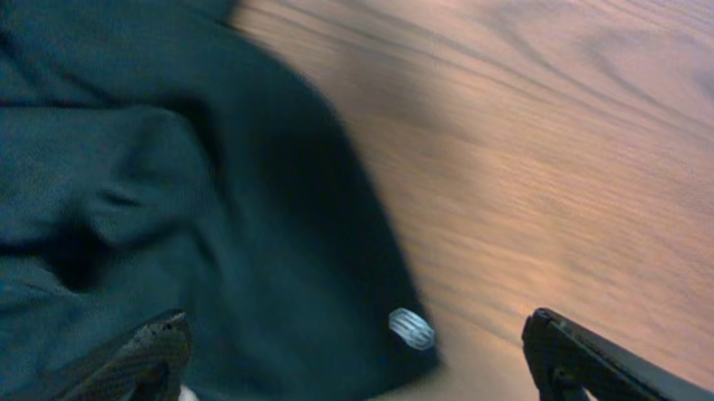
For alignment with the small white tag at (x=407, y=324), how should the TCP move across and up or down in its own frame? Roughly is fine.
3 cm to the right / 9 cm down
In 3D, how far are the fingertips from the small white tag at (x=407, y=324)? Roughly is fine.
14 cm
